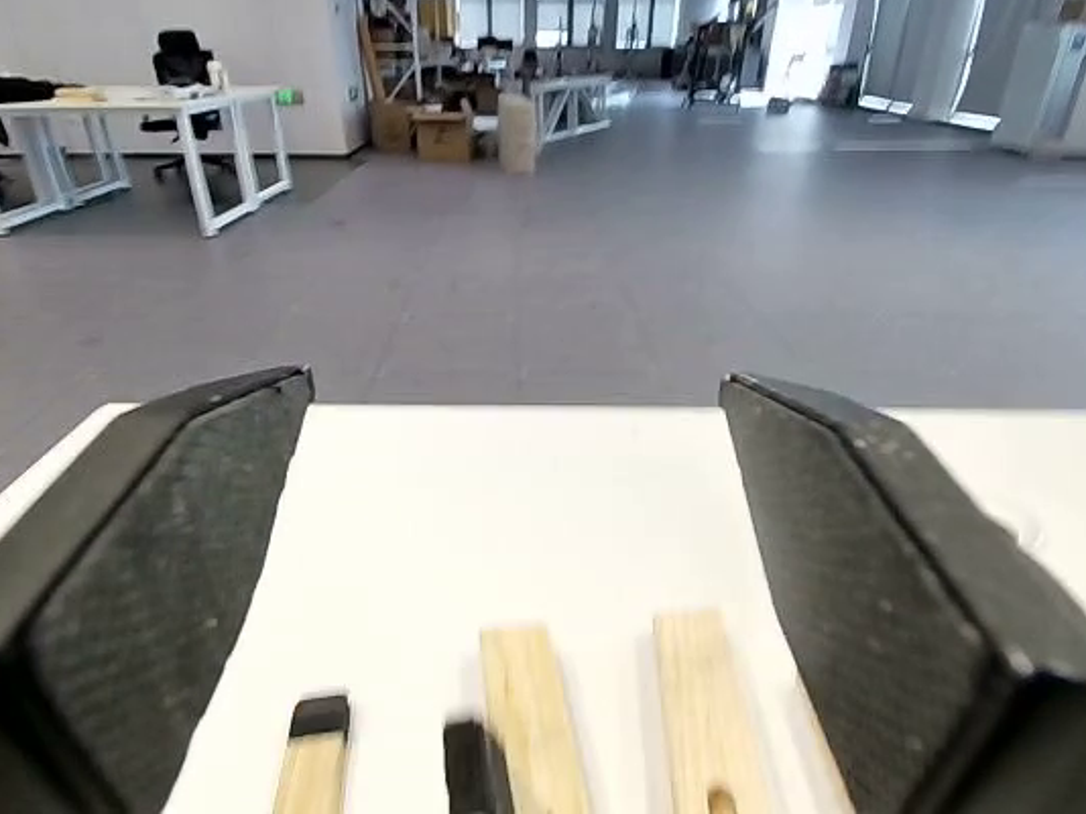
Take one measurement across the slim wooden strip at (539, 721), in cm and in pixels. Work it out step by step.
Actual size ≈ 3.4 cm
Endpoints: (494, 732), (568, 714)
Apparent size = √((568 - 494)² + (732 - 714)²) = 76 px
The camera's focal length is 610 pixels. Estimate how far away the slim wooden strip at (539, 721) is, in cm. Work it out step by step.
Depth = focal length × actual size / apparent size = 610 × 3.4 / 76 = 27.3 cm
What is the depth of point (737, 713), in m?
0.273
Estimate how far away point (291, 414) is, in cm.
9.1
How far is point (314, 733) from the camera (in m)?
0.278
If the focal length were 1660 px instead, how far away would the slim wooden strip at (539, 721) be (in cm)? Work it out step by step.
Depth = focal length × actual size / apparent size = 1660 × 3.4 / 76 = 74.3 cm
